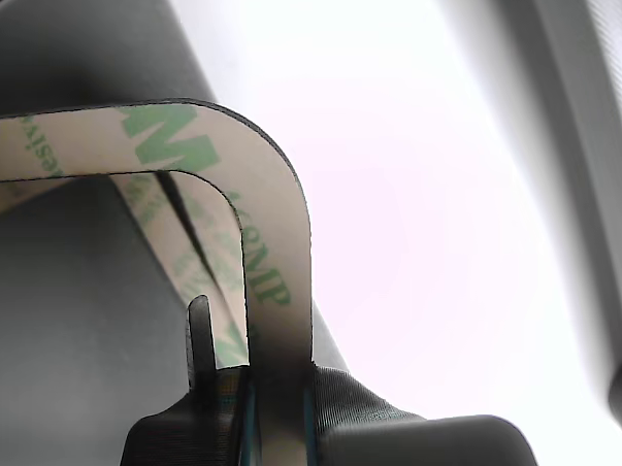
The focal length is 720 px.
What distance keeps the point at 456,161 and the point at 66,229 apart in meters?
0.116

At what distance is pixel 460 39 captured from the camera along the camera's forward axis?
0.189m

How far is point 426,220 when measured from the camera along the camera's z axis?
0.684 feet

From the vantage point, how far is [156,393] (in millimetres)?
220

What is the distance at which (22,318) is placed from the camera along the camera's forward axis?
0.683 feet

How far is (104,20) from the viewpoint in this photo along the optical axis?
179 mm

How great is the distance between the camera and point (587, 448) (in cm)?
24.4

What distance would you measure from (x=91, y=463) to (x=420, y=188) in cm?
14.8

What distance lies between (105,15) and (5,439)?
15.3cm

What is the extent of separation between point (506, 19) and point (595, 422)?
0.497 feet

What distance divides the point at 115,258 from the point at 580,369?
16.0 centimetres

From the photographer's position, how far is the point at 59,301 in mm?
207

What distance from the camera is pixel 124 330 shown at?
0.212 metres

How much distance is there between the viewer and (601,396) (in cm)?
23.6

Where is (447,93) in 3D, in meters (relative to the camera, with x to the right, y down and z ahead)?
(0.038, -0.040, 0.195)

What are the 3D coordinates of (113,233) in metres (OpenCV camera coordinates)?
(-0.057, 0.000, 0.199)

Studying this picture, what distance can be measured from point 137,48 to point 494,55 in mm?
100

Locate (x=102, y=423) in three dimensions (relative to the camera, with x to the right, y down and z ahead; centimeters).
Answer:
(-7.1, 6.4, 22.4)
